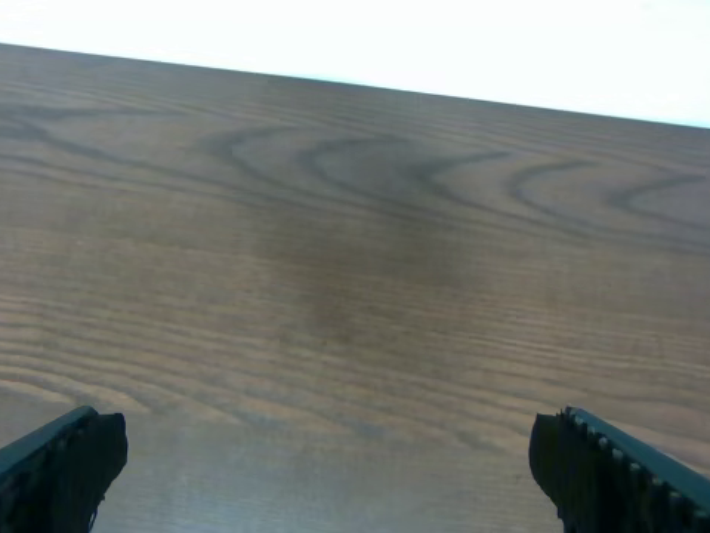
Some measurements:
Report the depth value at the spot at pixel column 703, row 96.
19.6 inches
distance camera the spot at pixel column 176, row 39
18.7 inches
Camera-to-spot at pixel column 200, row 481 range?
13.8 inches
farther from camera: the spot at pixel column 543, row 169 than the spot at pixel column 225, row 314?
yes
Which is farther away in this picture, the spot at pixel column 241, row 76 or the spot at pixel column 204, row 290?
the spot at pixel column 241, row 76
Taking depth into account, what's the distance between the spot at pixel column 543, row 169 and the spot at pixel column 703, row 96?
7.0 inches
